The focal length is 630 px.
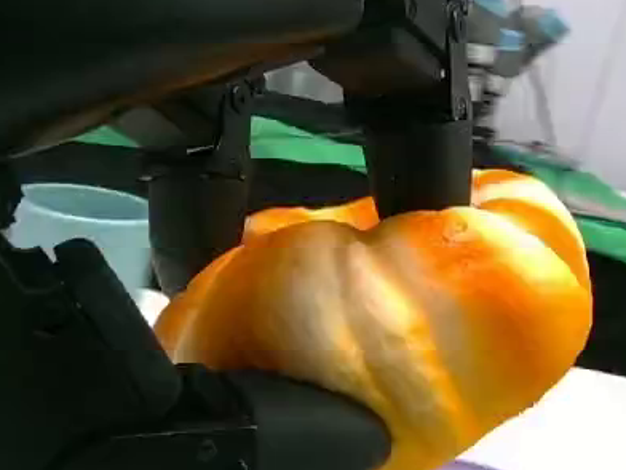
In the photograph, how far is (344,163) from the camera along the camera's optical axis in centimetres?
85.5

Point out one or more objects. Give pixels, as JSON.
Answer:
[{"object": "bread", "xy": [398, 325]}]

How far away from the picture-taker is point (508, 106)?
2003 mm

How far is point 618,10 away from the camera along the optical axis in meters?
1.95

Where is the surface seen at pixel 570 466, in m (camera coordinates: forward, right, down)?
(0.397, 0.166, 0.149)

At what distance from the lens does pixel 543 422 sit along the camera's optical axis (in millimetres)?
450

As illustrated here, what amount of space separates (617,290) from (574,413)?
41.0 centimetres

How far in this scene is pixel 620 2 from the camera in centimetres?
194.2

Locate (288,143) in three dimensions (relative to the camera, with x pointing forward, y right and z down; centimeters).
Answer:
(92.6, -3.5, -13.6)

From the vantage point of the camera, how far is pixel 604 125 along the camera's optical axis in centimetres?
203.7

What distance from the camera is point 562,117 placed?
6.692ft

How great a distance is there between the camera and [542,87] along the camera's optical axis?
203.0cm
